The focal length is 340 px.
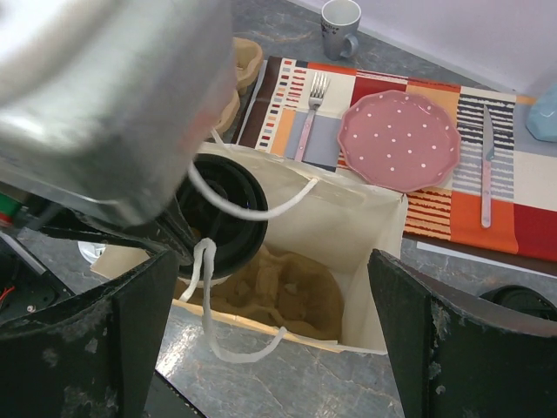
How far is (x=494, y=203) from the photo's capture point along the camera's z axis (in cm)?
51.7

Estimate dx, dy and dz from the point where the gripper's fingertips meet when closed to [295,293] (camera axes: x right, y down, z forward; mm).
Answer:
(27, 91, 309)

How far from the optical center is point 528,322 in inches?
2.84

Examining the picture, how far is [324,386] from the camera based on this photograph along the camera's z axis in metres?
0.44

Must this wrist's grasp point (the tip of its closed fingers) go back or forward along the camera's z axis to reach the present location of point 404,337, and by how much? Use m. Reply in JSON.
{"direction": "back", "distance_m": 0.039}

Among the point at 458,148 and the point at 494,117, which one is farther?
the point at 494,117

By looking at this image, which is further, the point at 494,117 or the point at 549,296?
the point at 494,117

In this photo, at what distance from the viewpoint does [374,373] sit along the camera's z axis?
0.44 metres

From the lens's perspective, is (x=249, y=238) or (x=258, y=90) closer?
(x=249, y=238)

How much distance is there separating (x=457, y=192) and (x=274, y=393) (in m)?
0.40

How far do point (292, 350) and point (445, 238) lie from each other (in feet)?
0.89

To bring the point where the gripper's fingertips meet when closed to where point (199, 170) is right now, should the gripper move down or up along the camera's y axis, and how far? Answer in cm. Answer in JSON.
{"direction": "up", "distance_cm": 4.7}

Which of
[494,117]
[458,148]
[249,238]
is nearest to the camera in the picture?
[249,238]

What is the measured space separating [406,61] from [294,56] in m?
0.21

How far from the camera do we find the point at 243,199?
0.735ft

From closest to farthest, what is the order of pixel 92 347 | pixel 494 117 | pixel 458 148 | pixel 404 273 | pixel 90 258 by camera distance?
pixel 92 347, pixel 404 273, pixel 90 258, pixel 458 148, pixel 494 117

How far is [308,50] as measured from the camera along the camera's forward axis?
676mm

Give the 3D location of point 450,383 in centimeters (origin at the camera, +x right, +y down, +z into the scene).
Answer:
(4.2, 4.2, 8.1)

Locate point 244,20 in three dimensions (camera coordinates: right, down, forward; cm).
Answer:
(-6.8, -40.5, 72.3)

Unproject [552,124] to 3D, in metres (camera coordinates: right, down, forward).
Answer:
(0.426, -0.132, 0.521)

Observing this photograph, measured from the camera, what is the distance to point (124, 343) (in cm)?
9.8

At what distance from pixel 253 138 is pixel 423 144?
28.5 cm

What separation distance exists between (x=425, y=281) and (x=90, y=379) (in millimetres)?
94

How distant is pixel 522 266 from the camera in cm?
47.9

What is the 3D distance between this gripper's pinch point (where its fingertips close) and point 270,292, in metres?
0.30

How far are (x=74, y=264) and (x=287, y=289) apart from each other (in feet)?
1.11

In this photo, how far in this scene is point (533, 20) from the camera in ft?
1.73
